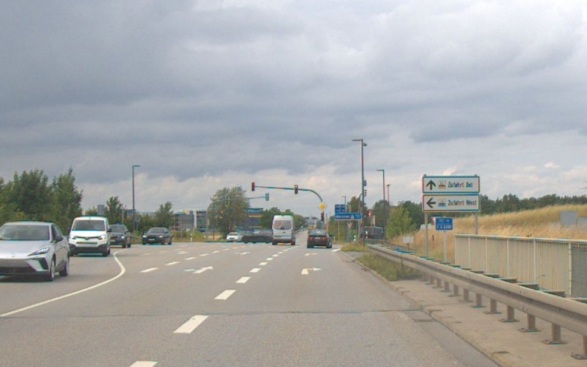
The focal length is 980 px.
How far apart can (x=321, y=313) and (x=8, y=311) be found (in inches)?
221

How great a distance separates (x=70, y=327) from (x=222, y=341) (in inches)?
118

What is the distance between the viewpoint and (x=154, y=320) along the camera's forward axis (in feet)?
52.8

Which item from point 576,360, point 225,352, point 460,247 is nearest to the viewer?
point 576,360

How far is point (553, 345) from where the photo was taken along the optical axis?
11.4m

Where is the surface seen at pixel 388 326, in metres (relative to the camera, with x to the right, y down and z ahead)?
(1.48, 2.11, 15.13)

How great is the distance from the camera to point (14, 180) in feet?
263

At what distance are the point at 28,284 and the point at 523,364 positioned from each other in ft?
60.3

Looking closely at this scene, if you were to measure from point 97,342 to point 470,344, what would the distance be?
491cm

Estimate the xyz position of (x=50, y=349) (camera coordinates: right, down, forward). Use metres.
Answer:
(-2.99, 1.95, 12.13)

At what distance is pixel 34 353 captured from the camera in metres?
11.7

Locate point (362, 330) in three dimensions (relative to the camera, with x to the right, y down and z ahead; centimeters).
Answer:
(103, 209, 1457)

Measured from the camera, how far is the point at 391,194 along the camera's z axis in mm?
28866

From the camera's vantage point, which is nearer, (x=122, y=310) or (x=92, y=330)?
(x=92, y=330)

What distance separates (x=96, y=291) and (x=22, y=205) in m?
58.6

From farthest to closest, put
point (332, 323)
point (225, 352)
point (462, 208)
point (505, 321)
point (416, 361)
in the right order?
point (462, 208), point (332, 323), point (505, 321), point (225, 352), point (416, 361)

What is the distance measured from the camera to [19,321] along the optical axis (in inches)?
623

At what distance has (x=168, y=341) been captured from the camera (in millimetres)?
13124

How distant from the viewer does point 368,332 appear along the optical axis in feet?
47.0

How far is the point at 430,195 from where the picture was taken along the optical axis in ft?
94.6

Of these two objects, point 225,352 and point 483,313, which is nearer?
point 225,352

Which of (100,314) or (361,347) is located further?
(100,314)

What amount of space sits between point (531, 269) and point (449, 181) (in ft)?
39.7
